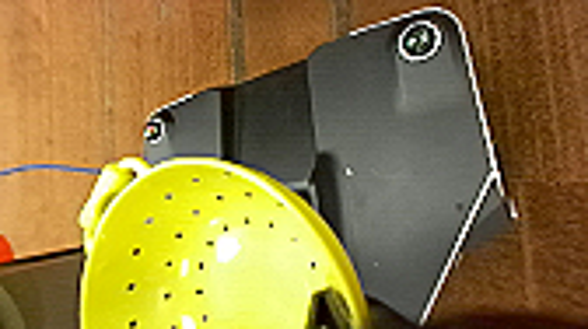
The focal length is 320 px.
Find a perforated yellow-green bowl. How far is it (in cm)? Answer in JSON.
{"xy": [215, 253], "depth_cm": 16.0}
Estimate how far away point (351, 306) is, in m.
0.109
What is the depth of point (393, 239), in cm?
42.4
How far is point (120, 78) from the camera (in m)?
1.174
